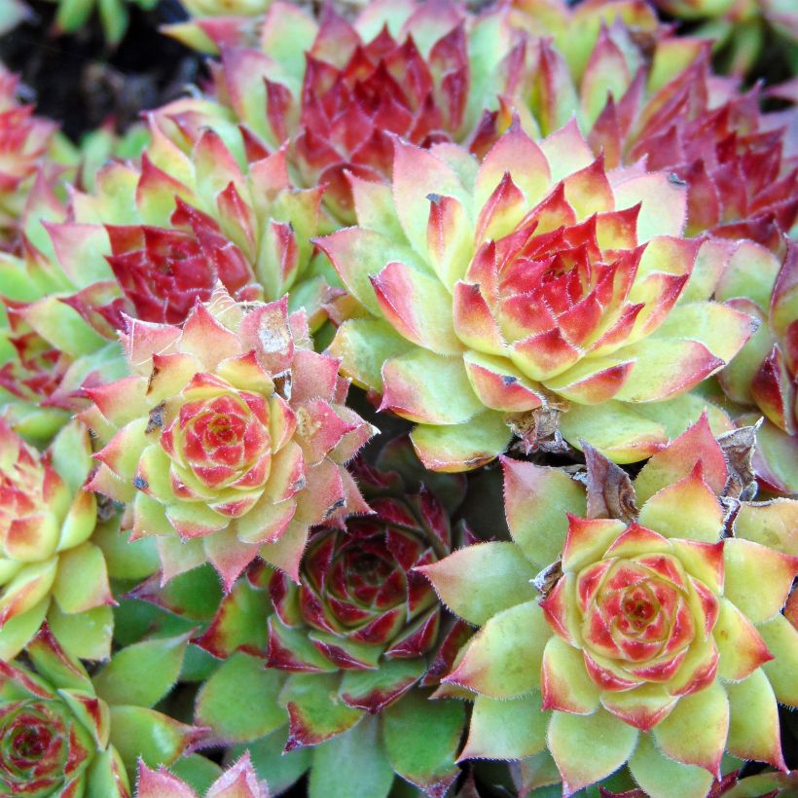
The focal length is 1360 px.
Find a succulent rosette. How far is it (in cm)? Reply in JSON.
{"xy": [530, 299], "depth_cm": 22.8}
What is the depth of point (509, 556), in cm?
23.0
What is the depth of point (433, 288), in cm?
24.1
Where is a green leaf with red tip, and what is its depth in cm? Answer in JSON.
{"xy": [482, 580], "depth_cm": 22.9}
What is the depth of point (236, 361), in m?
0.22
